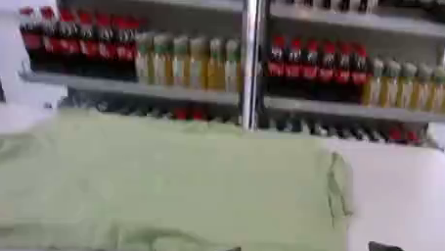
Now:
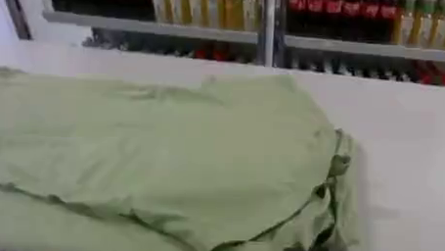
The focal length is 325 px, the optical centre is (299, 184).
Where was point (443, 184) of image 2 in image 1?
out of view
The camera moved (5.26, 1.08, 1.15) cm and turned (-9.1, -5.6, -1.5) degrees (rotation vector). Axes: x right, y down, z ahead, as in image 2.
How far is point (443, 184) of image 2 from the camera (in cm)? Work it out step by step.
Same point in image 1: out of view, so can't triangulate
Depth ≈ 37.0 cm
